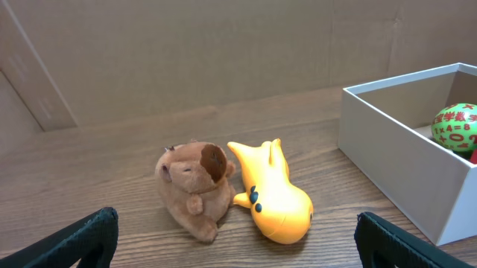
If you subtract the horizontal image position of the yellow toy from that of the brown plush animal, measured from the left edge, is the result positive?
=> no
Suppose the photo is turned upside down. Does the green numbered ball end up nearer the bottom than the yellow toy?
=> yes
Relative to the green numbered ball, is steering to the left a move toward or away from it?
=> away from
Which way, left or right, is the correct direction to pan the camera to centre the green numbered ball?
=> right
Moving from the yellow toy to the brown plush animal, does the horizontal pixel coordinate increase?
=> no
